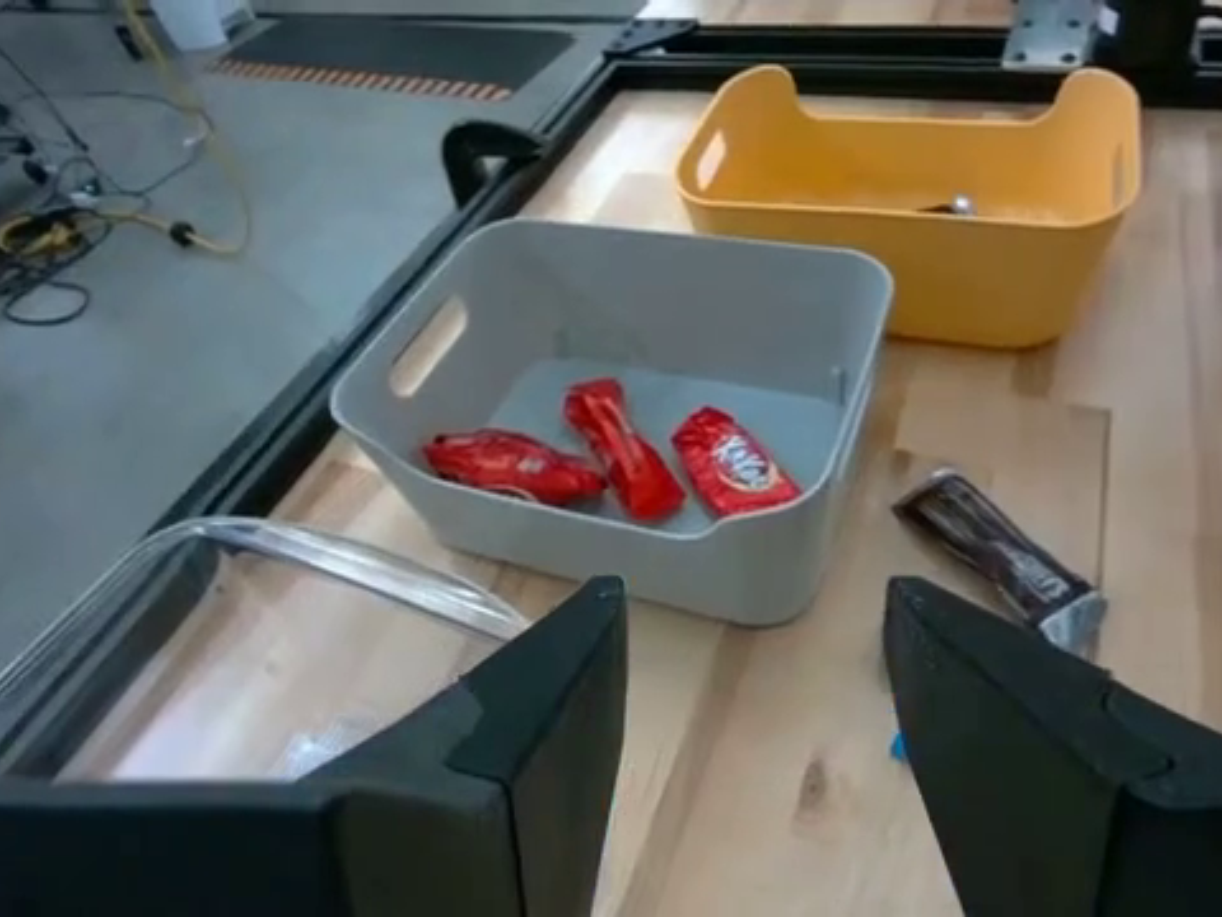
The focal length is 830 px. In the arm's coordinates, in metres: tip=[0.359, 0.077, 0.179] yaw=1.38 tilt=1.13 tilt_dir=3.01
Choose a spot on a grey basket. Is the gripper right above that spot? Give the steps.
Grey basket: at (831, 306)
Spot straight below the gripper: below the picture
Gap right in the picture ≈ 0.036 m
Gap up in the picture ≈ 0.226 m
Picture right, in the arm's axes = (cos(yaw), sin(yaw)) = (cos(1.38), sin(1.38)) = (0.190, 0.982)
Picture up, in the arm's axes = (-sin(yaw), cos(yaw)) = (-0.982, 0.190)
Move = gap right × picture right + gap up × picture up = 0.036 × (0.190, 0.982) + 0.226 × (-0.982, 0.190) = (-0.215, 0.078) m
New position = tip + move = (0.359, 0.077) + (-0.215, 0.078) = (0.144, 0.155) m
Length of the move = √((-0.215)² + 0.078²) = 0.229 m
Lined up (within 0.02 m)? 0.229 ≥ 0.02, so no
